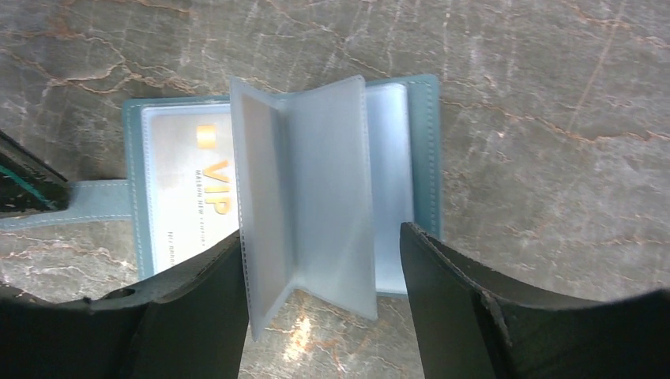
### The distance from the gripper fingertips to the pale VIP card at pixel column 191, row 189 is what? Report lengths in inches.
3.0 inches

